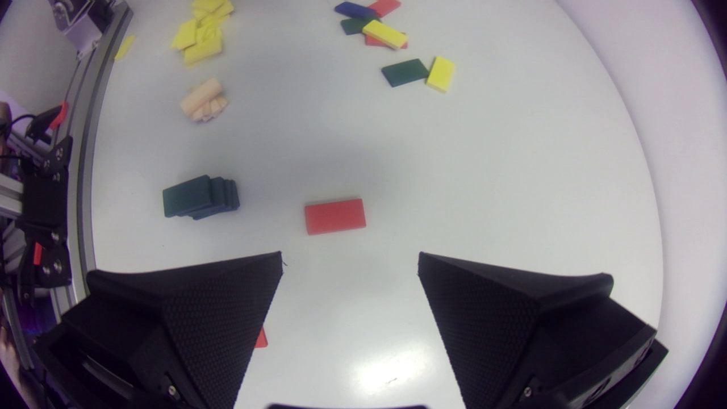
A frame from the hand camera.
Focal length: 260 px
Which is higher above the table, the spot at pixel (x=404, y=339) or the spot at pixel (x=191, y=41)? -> The spot at pixel (x=191, y=41).
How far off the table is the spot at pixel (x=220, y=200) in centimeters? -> 2.4 centimetres.
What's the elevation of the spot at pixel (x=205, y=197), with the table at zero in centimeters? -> 2.9 centimetres.
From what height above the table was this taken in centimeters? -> 19.0 centimetres.
